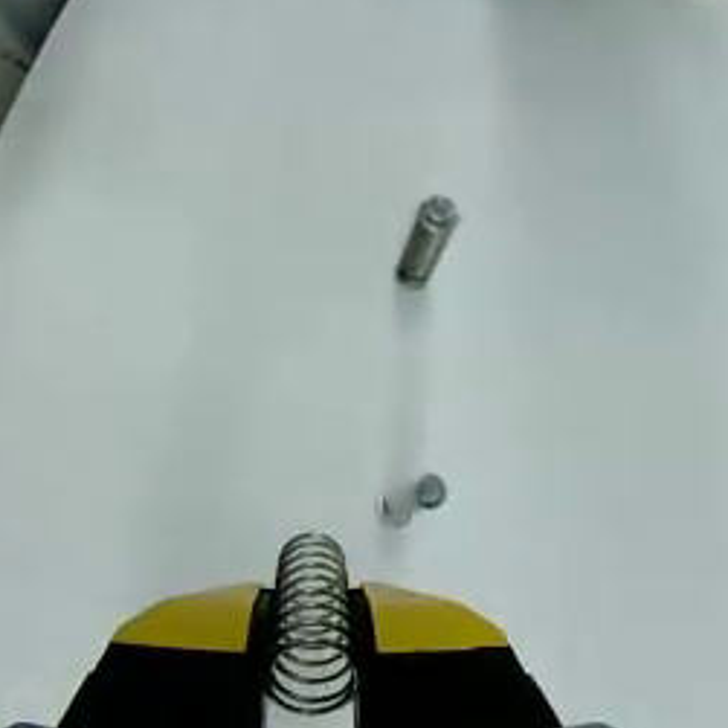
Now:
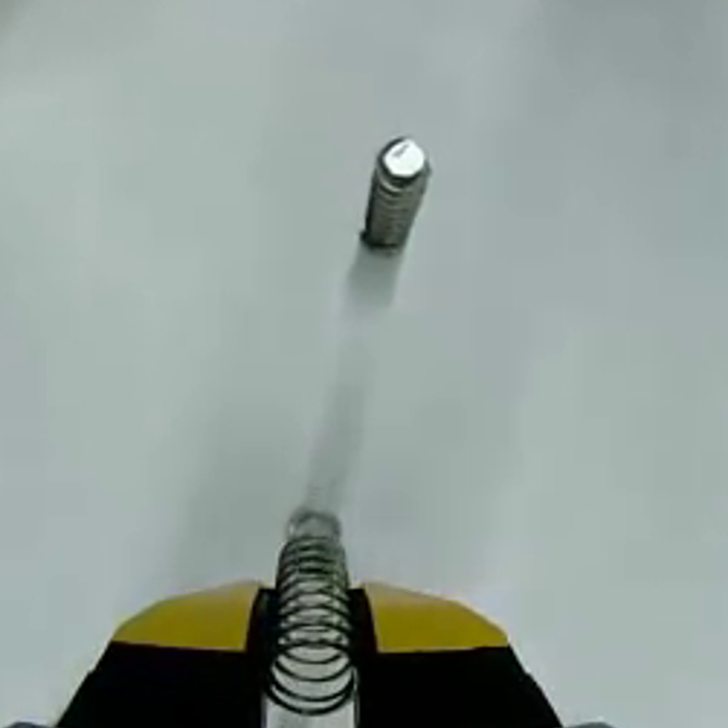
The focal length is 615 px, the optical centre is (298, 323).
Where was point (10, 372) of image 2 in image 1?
[112, 411]
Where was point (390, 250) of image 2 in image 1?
[420, 283]
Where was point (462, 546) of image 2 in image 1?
[509, 506]
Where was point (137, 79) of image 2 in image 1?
[190, 162]
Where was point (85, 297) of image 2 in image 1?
[175, 342]
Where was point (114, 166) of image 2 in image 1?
[183, 234]
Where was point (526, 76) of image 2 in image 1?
[500, 141]
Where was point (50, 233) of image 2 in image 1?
[134, 292]
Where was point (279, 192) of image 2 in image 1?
[325, 247]
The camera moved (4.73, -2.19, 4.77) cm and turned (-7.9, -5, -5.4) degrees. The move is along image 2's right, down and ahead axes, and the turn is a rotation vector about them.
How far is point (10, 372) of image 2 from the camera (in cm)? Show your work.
Match in image 1: (112, 411)
Lens distortion: too large to triangulate
Depth: about 20.4 cm
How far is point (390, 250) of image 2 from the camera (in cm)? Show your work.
Match in image 1: (420, 283)
Lens distortion: small
With the camera's turn undone = (420, 283) rotated by (7.9, 5, 5.4) degrees = (487, 210)
Parallax in x = 487 - 390 = 97 px
Pixels from centre = 487 - 298 = 189 px
Depth = (focal length * move right - pixels from centre * move ahead) / parallax = (615 * 4.73 - 189 * 4.77) / 97 = (2908.95 - 901.53) / 97 = 2007.42 / 97 = 20.7 cm
